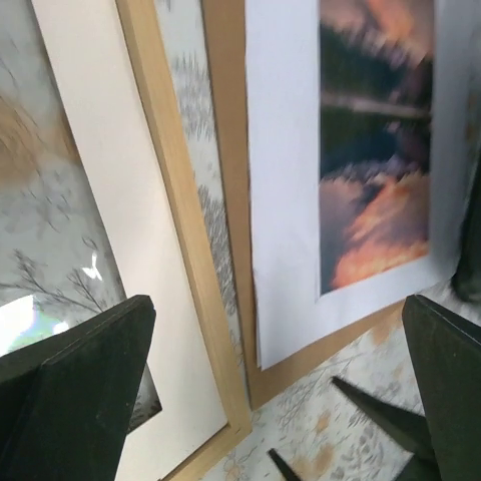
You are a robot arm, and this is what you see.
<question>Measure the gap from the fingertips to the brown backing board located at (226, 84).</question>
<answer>I'd put it at 16.4 centimetres.</answer>
